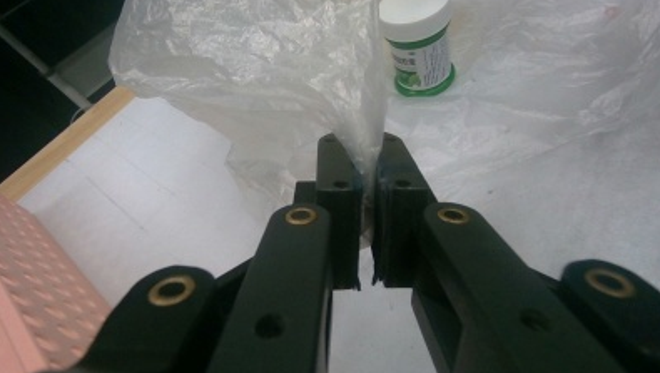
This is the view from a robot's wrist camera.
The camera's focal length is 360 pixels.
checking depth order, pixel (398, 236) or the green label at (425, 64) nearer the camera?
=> Pixel (398, 236).
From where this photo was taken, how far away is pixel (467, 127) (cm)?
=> Approx. 20.5 centimetres.
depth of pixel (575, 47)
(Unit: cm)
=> Approx. 21.3 centimetres.
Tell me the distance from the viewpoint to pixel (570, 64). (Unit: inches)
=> Approx. 8.1 inches.
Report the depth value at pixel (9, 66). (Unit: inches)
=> Approx. 48.7 inches.
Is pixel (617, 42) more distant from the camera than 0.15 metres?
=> Yes.
